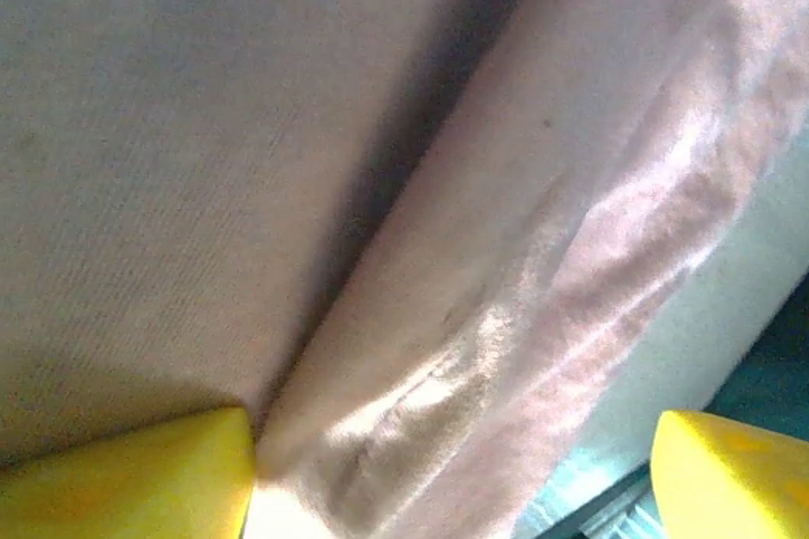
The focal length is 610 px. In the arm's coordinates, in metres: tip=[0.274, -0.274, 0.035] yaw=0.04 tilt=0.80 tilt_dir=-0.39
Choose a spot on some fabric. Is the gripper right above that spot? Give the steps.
Fabric: at (213, 48)
Spot straight below the gripper: (395, 383)
Error right in the image ≈ -0.009 m
Error up in the image ≈ 0.058 m
Image right, in the arm's axes = (cos(yaw), sin(yaw)) = (cos(0.04), sin(0.04)) = (0.999, 0.040)
Image up, in the arm's axes = (-sin(yaw), cos(yaw)) = (-0.040, 0.999)
Move = error right × image right + error up × image up = -0.009 × (0.999, 0.040) + 0.058 × (-0.040, 0.999) = (-0.011, 0.058) m
New position = tip + move = (0.274, -0.274) + (-0.011, 0.058) = (0.263, -0.216) m
Distance to move = √((-0.011)² + 0.058²) = 0.059 m
Lined up (within 0.02 m)? 0.059 ≥ 0.02, so no
